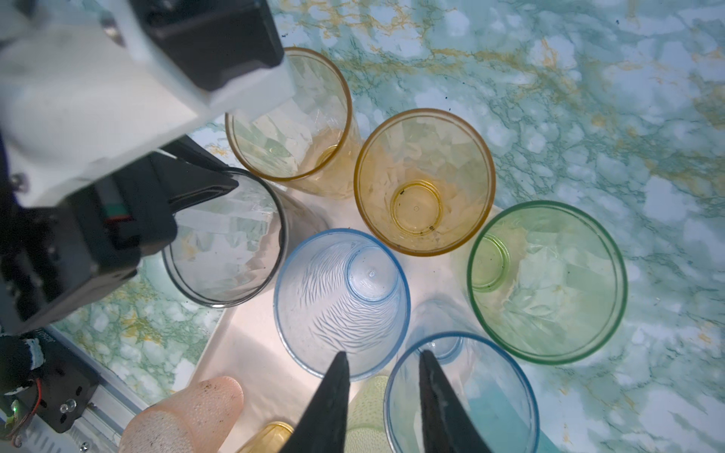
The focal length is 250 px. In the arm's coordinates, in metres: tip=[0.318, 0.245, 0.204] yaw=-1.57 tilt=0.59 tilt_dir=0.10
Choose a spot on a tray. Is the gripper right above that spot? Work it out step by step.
Tray: pixel (252, 353)
Going straight down, the gripper lands at: (383, 323)
Gap right in the picture: about -0.160 m
Gap up in the picture: about -0.070 m
Picture right, in the arm's axes = (cos(yaw), sin(yaw)) = (cos(-1.57), sin(-1.57)) = (0.001, -1.000)
Picture up, in the arm's axes = (-sin(yaw), cos(yaw)) = (1.000, 0.001)
Move = gap right * picture right + gap up * picture up = -0.160 * (0.001, -1.000) + (-0.070) * (1.000, 0.001) = (-0.070, 0.160) m
Target = tip + move = (0.318, 0.245) + (-0.070, 0.160) = (0.248, 0.405) m
Distance to move = sqrt((-0.070)^2 + 0.160^2) = 0.175 m
Lined up (within 0.02 m)? 0.175 >= 0.02, so no
